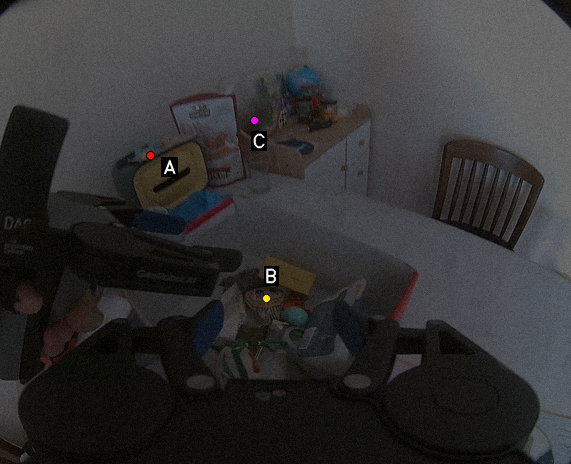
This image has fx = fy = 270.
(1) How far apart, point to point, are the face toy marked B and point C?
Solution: around 62.3 centimetres
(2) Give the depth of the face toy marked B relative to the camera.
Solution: around 33.6 centimetres
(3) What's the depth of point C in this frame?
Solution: around 75.9 centimetres
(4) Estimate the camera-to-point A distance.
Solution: around 46.2 centimetres
